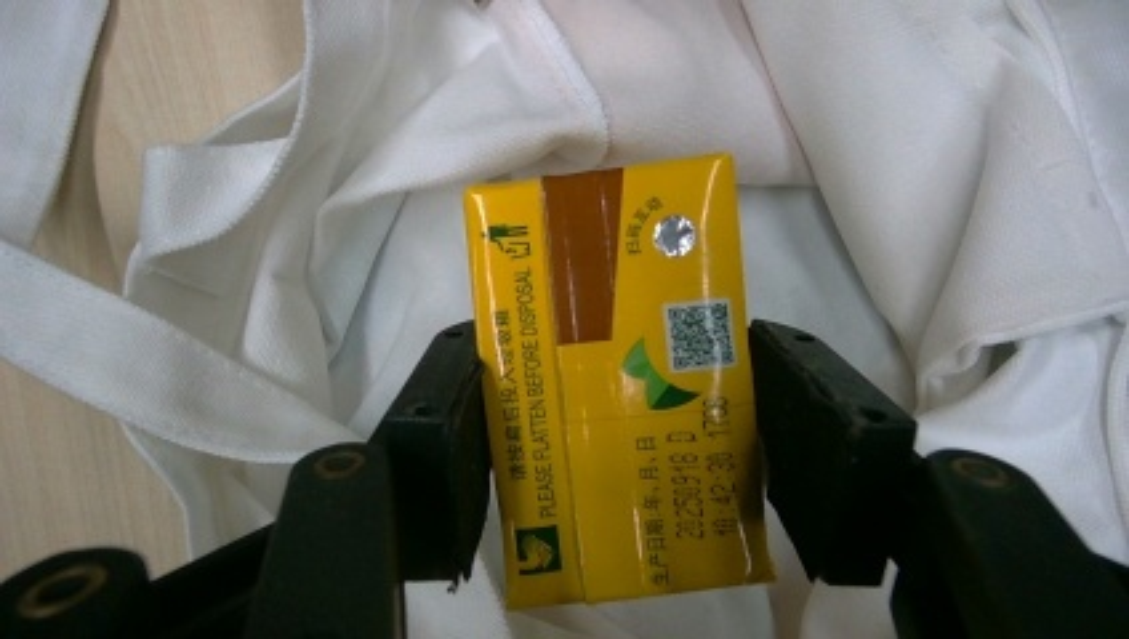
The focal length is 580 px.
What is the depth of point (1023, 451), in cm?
15.6
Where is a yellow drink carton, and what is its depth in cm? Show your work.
Location: (605, 267)
Edges: (597, 172), (637, 596)
Size in the image = √((637 - 597)² + (596 - 172)²) = 426 px
Physical size ≈ 5.5 cm
Distance from the camera = focal length × physical size / size in the image = 580 × 5.5 / 426 = 7.5 cm
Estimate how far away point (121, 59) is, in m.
0.178
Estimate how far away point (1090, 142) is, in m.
0.154
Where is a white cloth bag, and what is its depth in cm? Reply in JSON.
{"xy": [864, 161], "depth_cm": 17.0}
